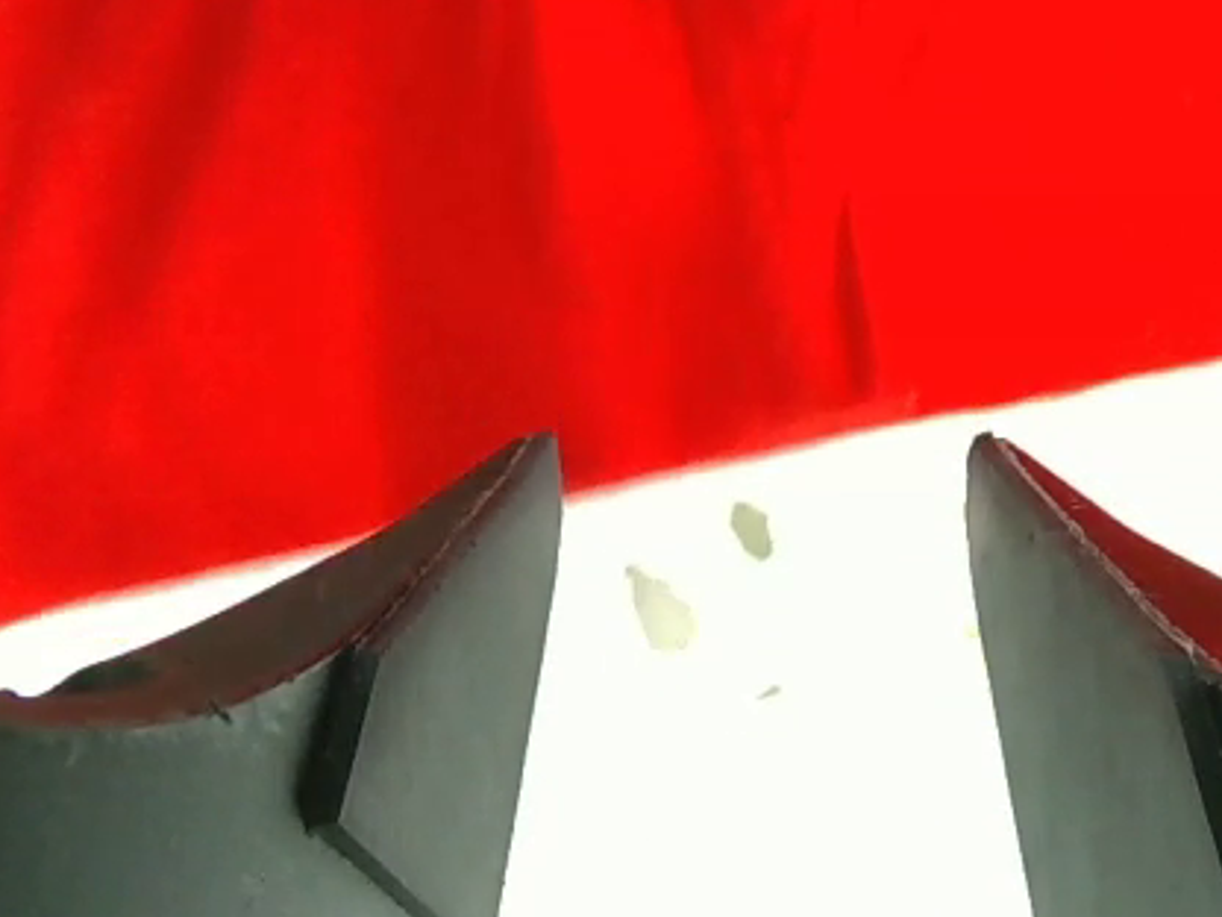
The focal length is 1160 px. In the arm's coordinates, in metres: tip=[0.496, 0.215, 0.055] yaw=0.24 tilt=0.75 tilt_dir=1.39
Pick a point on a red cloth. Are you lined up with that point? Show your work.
Red cloth: at (383, 36)
Spot straight below the gripper: (684, 401)
Offset right in the image: about -0.041 m
Offset up in the image: about 0.054 m
Image right, in the arm's axes = (cos(yaw), sin(yaw)) = (cos(0.24), sin(0.24)) = (0.971, 0.238)
Image up, in the arm's axes = (-sin(yaw), cos(yaw)) = (-0.238, 0.971)
Move = offset right * image right + offset up * image up = -0.041 * (0.971, 0.238) + 0.054 * (-0.238, 0.971) = (-0.053, 0.043) m
New position = tip + move = (0.496, 0.215) + (-0.053, 0.043) = (0.443, 0.258) m
Distance to move = sqrt((-0.053)^2 + 0.043^2) = 0.068 m
Lined up (within 0.02 m)? 0.068 >= 0.02, so no
